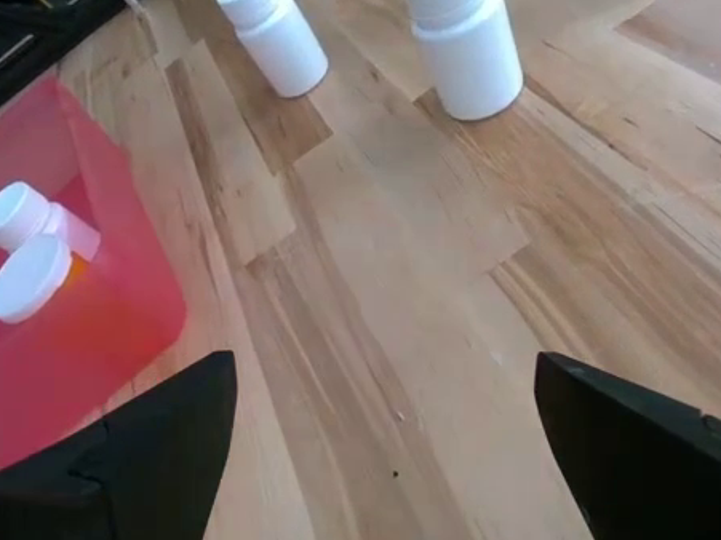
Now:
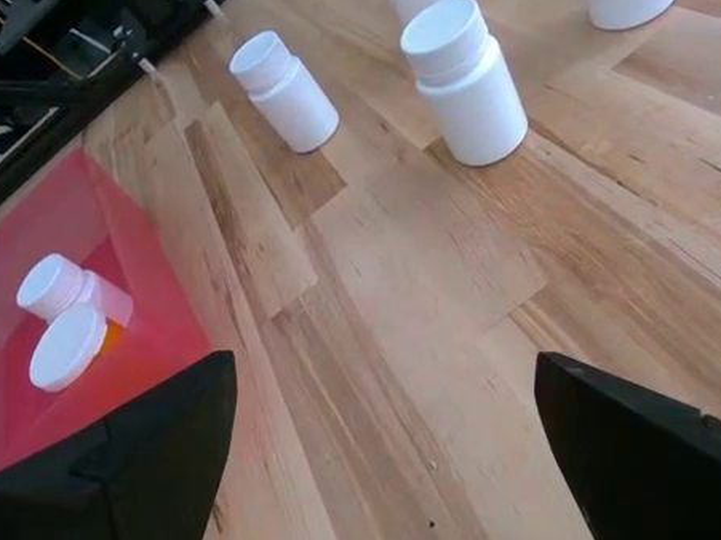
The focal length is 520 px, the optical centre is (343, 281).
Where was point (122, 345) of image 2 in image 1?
[86, 280]
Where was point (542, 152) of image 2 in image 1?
[535, 110]
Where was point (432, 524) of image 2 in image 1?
[395, 474]
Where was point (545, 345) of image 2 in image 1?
[523, 306]
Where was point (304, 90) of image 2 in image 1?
[294, 29]
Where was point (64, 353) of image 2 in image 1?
[25, 285]
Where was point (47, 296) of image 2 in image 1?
[9, 225]
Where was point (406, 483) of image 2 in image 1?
[372, 433]
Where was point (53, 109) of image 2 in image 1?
[27, 37]
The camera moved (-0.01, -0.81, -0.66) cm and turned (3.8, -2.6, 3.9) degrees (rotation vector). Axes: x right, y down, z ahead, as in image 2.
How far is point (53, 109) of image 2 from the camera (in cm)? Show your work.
Same point in image 1: (27, 37)
Lens distortion: small
Without the rotation = (27, 37) rotated by (-3.8, 2.6, -3.9) degrees = (52, 103)
Parallax in y = 103 - 109 = -6 px, too small to triangulate
Depth by eye ≈ 68.5 cm
